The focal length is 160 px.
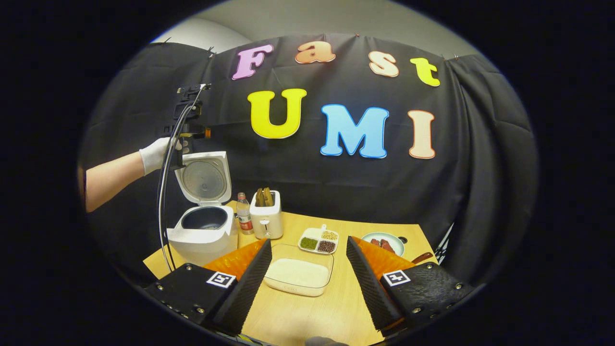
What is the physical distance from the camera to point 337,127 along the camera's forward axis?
2.414ft

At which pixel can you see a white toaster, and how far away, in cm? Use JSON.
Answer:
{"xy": [266, 218], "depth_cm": 55.8}

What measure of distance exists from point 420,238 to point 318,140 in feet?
2.521

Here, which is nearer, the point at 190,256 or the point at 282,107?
the point at 190,256

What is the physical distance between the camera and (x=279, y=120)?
0.759 meters

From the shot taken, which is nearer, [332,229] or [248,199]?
[332,229]

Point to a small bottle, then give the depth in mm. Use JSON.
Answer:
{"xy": [244, 214], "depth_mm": 583}

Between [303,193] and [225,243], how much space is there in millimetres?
543

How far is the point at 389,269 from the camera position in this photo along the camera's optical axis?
0.078 metres

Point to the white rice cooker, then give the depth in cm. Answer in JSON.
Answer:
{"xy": [204, 233], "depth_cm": 37.3}

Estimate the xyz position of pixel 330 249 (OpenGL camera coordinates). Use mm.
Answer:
(86, -328, -545)

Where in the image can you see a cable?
[162, 192]

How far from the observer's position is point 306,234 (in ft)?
2.084

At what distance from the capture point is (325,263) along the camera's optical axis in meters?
0.482

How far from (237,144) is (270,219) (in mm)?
551

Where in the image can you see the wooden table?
(336, 307)

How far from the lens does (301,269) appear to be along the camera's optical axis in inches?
17.44

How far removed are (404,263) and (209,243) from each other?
46.6 centimetres

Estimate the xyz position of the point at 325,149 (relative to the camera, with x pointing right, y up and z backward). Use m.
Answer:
(0.087, 0.157, -0.775)

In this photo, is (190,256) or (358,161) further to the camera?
(358,161)

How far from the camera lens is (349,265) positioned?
465mm

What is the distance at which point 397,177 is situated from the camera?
29.34 inches
